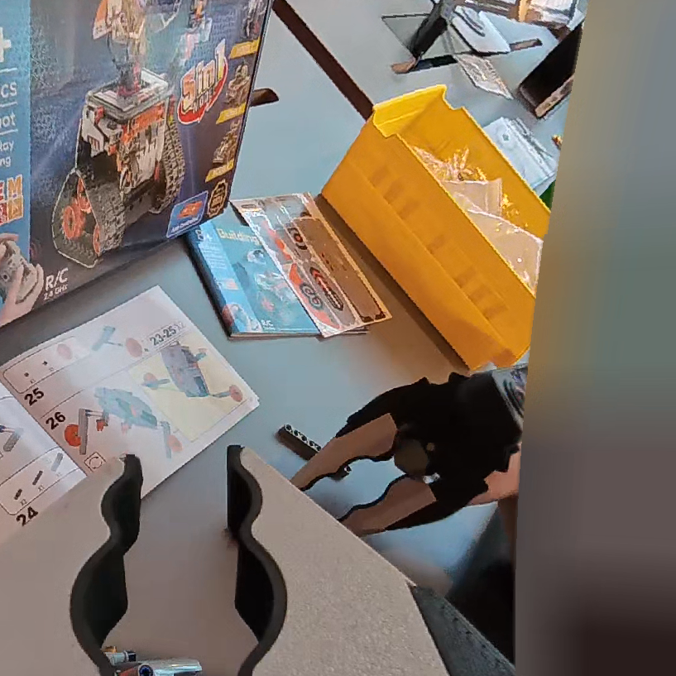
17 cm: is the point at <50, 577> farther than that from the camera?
no
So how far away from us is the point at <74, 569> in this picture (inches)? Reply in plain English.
The range from the camera to the point at <74, 569> is 3.4 in.
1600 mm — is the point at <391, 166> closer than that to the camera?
yes
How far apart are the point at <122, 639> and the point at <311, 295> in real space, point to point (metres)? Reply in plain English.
As the crow flies, the point at <122, 639> to the point at <311, 295> is 0.414 m.
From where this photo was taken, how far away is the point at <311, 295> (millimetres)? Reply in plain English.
Measured from the camera, the point at <311, 295> is 693 mm away.
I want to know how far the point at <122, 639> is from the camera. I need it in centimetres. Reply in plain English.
The estimated depth of the point at <122, 639> from the camera is 34.7 cm.
